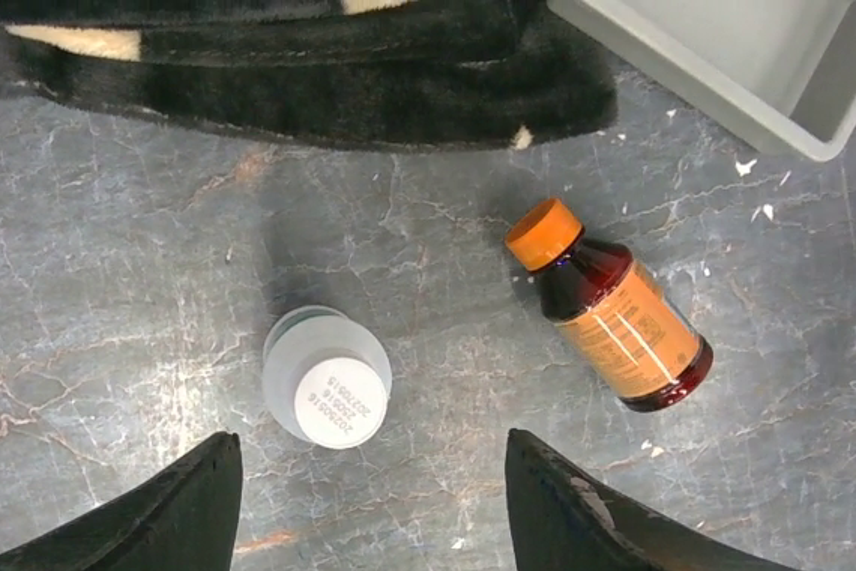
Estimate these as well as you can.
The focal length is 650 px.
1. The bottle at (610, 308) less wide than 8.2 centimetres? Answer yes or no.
yes
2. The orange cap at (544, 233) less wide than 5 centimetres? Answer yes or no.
yes
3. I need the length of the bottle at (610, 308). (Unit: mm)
101 millimetres
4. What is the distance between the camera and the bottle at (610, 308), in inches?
10.3 inches
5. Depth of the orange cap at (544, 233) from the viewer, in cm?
26.2 centimetres
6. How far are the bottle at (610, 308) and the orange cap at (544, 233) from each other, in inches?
1.6 inches
